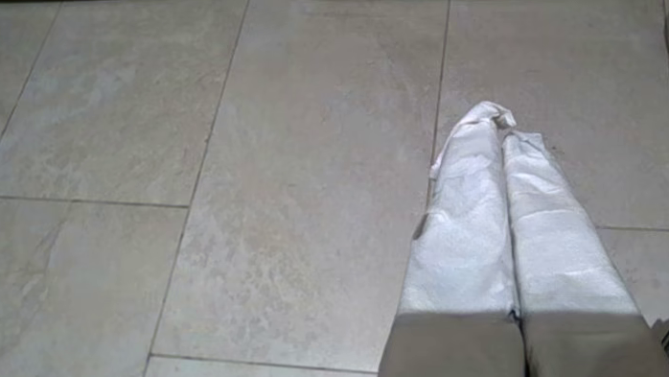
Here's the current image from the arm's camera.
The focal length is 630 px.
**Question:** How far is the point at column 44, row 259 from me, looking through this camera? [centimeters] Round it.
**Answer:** 91 cm

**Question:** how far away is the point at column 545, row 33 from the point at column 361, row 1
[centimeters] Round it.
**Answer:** 29 cm

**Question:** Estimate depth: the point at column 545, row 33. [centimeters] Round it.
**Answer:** 88 cm

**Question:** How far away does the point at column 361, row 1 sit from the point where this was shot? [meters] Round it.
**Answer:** 0.98 m

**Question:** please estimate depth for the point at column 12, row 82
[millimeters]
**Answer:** 1064 mm

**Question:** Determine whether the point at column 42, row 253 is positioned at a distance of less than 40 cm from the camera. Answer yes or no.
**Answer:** no

